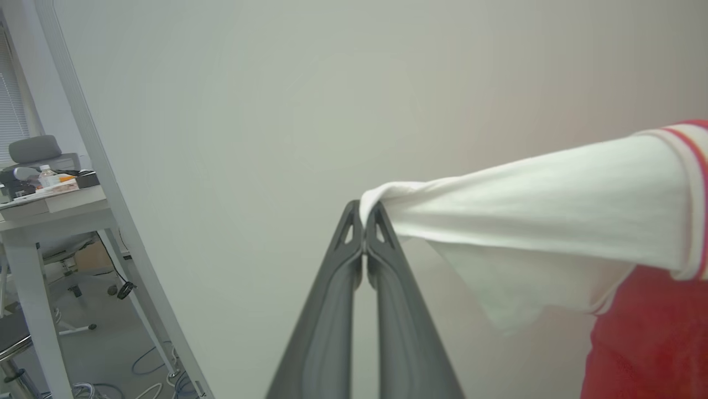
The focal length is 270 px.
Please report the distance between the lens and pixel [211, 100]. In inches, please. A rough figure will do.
It's about 12 inches away.
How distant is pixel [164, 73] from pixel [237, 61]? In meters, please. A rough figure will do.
~0.08 meters
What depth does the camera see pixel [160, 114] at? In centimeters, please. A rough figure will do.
About 30 centimeters from the camera.
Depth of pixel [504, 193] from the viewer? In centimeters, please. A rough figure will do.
Around 11 centimeters.
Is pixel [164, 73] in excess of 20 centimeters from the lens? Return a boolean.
True
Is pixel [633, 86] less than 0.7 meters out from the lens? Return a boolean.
True
